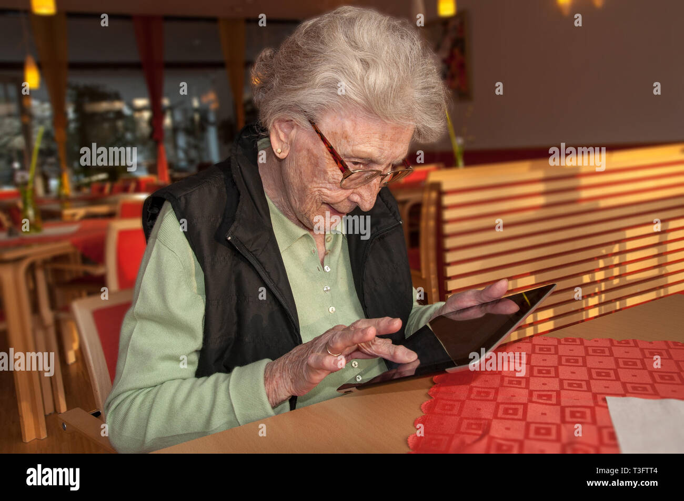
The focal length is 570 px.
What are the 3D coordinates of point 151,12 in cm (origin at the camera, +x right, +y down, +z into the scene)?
(-308, -384, 924)

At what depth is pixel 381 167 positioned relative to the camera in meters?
1.21

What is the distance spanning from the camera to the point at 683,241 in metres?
2.26

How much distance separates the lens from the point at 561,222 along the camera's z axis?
2.03 metres

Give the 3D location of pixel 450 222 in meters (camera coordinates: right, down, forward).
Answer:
(0.35, -0.09, 1.85)

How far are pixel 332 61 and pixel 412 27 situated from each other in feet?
1.01

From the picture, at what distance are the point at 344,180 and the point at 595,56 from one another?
5226mm

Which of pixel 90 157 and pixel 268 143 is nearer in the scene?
pixel 268 143

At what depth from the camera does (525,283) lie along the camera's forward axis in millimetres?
1986

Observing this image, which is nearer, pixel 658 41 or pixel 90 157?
pixel 658 41

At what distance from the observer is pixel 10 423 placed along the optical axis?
106 inches

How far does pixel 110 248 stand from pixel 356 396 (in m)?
2.13

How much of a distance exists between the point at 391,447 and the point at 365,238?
26.8 inches

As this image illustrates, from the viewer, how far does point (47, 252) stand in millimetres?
2912

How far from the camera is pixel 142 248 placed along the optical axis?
2.84 meters

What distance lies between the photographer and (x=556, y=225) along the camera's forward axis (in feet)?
6.63

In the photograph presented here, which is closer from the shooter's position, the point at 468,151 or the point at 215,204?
the point at 215,204

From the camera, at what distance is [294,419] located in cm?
90

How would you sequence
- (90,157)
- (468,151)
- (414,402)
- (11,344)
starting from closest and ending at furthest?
(414,402)
(11,344)
(468,151)
(90,157)

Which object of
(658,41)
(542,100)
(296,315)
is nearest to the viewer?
(296,315)

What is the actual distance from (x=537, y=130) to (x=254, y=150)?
5.60 metres

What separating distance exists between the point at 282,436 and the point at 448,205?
115cm

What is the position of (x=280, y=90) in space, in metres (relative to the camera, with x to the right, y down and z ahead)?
(-0.13, -0.34, 1.22)
